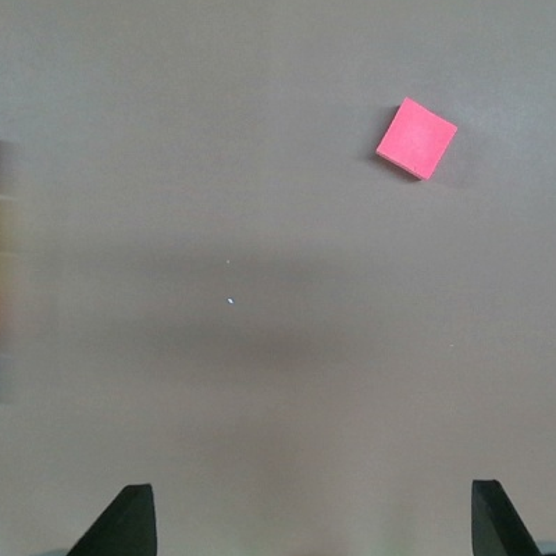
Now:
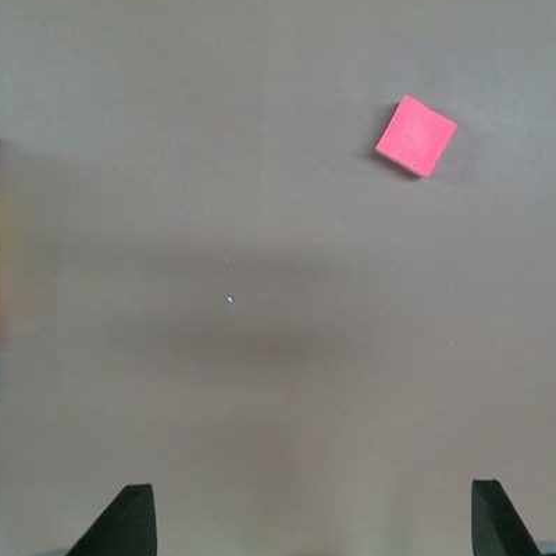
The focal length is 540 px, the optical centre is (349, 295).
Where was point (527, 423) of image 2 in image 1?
[527, 425]
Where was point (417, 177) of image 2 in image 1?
[418, 179]
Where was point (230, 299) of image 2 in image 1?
[230, 301]
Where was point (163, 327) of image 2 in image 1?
[163, 328]
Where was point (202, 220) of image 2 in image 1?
[203, 222]
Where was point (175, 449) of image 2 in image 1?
[175, 451]
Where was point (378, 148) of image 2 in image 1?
[379, 150]
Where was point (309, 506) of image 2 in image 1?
[309, 508]
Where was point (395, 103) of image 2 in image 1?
[396, 106]
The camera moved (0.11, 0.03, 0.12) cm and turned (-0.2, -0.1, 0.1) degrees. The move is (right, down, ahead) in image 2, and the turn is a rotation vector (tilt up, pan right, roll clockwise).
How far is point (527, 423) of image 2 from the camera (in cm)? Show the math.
Match in image 1: (527, 425)
Lens distortion: small
Without the rotation = (527, 425) rotated by (0.2, 0.1, -0.1) degrees = (528, 423)
Disparity in x = 528 − 527 = 1 px, too small to triangulate
Depth ≈ 66.3 cm
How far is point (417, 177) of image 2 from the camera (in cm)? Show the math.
Match in image 1: (418, 179)
Lens distortion: small
Without the rotation = (418, 179) rotated by (0.2, 0.1, -0.1) degrees = (419, 177)
Disparity in x = 419 − 417 = 2 px, too small to triangulate
Depth ≈ 60.2 cm
